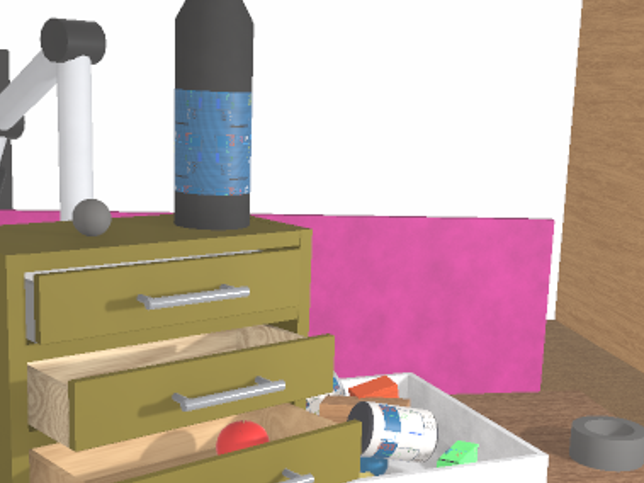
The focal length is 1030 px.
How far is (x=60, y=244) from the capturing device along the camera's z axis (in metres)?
1.066

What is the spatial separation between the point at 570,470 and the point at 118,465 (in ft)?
2.242

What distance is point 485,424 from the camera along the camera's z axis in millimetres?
1468

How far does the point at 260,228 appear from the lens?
1.220 meters

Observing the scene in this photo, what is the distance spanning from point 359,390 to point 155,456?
1.370 feet

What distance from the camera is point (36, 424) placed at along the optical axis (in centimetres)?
104.1

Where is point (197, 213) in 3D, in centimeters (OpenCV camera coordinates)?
(-14.0, -3.1, 119.3)

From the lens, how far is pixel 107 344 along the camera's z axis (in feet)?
3.527

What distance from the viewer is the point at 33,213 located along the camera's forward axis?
1850 mm

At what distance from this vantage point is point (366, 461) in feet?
4.638

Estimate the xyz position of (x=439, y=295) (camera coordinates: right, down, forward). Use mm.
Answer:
(230, 105, 2017)

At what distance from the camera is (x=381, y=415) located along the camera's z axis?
53.86 inches

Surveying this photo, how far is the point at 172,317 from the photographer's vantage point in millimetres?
1107

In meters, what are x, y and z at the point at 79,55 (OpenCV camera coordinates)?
(-0.329, -0.252, 1.454)
